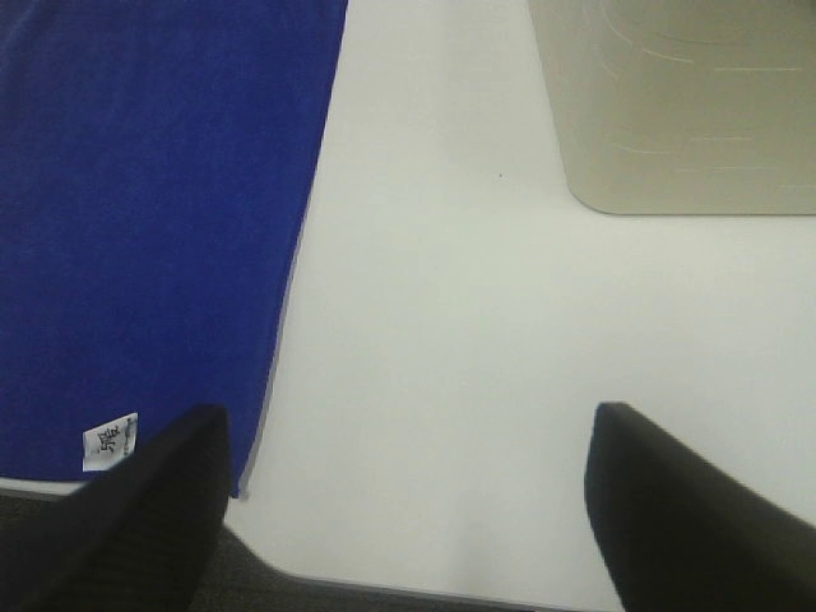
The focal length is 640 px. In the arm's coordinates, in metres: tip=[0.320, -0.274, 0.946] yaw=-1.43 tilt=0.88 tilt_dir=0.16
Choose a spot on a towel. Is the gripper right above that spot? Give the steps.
Towel: pixel (154, 205)
Where the gripper would land: (411, 574)
Error right in the image ≈ -0.171 m
Error up in the image ≈ 0.231 m
Image right, in the arm's axes = (cos(yaw), sin(yaw)) = (cos(-1.43), sin(-1.43)) = (0.140, -0.990)
Image up, in the arm's axes = (-sin(yaw), cos(yaw)) = (0.990, 0.140)
Move = error right × image right + error up × image up = -0.171 × (0.140, -0.990) + 0.231 × (0.990, 0.140) = (0.205, 0.202) m
Target = tip + move = (0.320, -0.274) + (0.205, 0.202) = (0.525, -0.072) m
Length of the move = √(0.205² + 0.202²) = 0.288 m
Lined up (within 0.02 m)? 0.288 ≥ 0.02, so no
